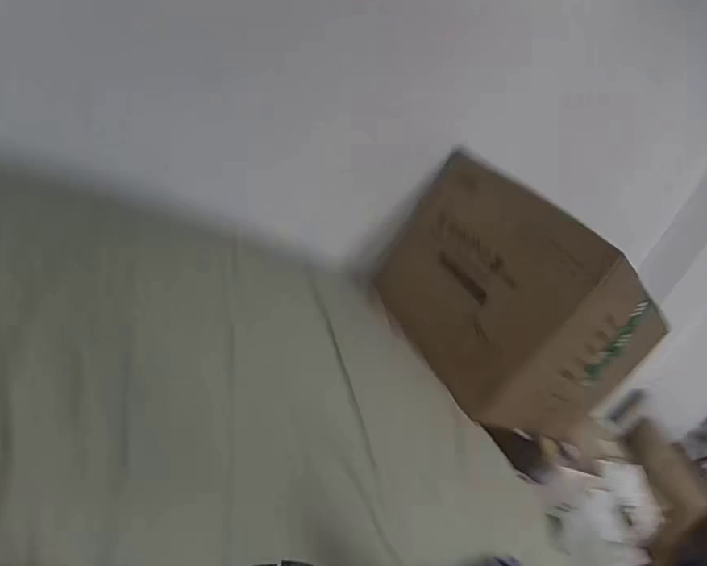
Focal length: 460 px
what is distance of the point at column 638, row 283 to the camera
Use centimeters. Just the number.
94.8
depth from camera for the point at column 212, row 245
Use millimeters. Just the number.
968
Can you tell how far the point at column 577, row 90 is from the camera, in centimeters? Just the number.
137.1
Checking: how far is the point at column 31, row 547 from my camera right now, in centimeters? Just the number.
23.5
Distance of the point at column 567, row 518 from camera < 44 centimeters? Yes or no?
no
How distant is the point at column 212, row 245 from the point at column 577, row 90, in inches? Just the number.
49.9
